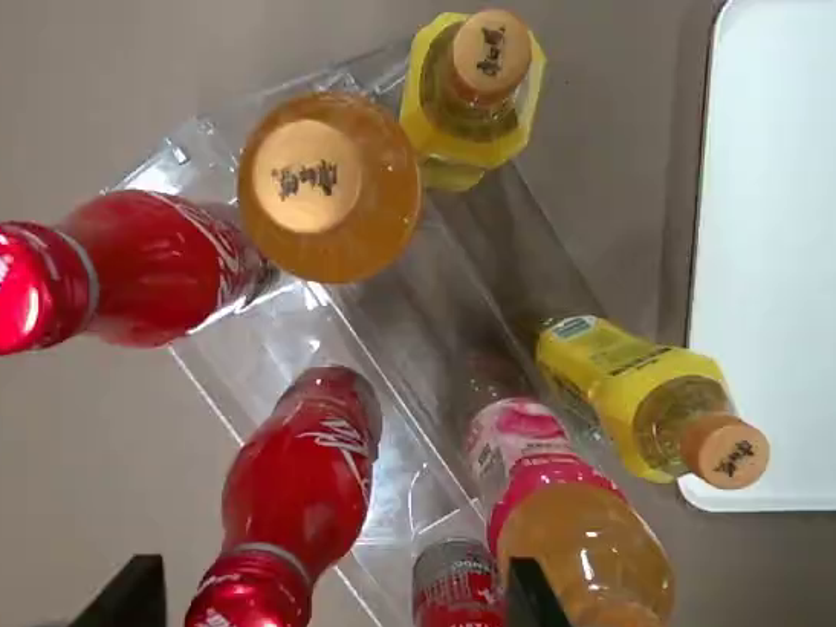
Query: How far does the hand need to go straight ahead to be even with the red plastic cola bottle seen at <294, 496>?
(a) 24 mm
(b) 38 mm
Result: a
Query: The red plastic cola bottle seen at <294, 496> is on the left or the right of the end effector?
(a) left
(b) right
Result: a
